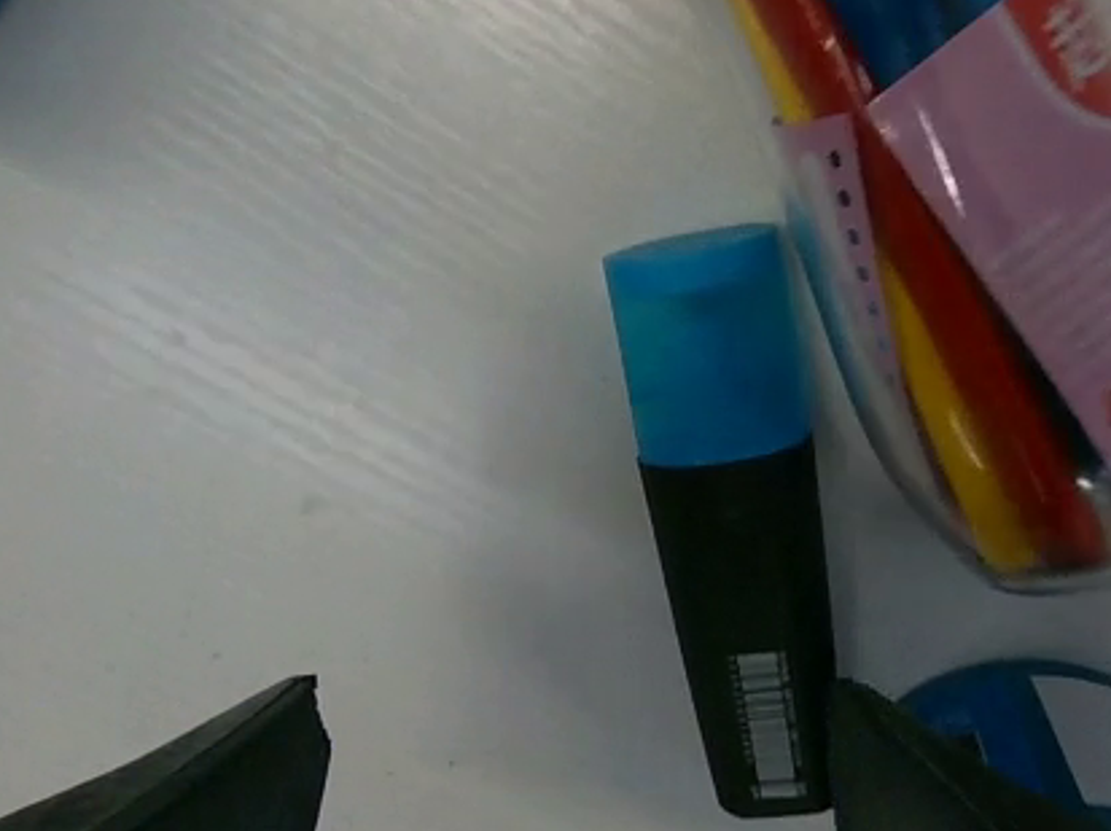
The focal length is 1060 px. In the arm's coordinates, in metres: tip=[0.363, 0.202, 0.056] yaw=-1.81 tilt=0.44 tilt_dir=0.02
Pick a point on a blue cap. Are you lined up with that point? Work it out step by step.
Blue cap: pixel (706, 315)
Spot straight below the gripper: (612, 569)
Error right in the image ≈ 0.016 m
Error up in the image ≈ 0.049 m
Image right, in the arm's axes = (cos(yaw), sin(yaw)) = (cos(-1.81), sin(-1.81)) = (-0.237, -0.972)
Image up, in the arm's axes = (-sin(yaw), cos(yaw)) = (0.972, -0.237)
Move = error right × image right + error up × image up = 0.016 × (-0.237, -0.972) + 0.049 × (0.972, -0.237) = (0.044, -0.027) m
New position = tip + move = (0.363, 0.202) + (0.044, -0.027) = (0.407, 0.175) m
Length of the move = √(0.044² + (-0.027)²) = 0.052 m
Lined up (within 0.02 m)? 0.052 ≥ 0.02, so no
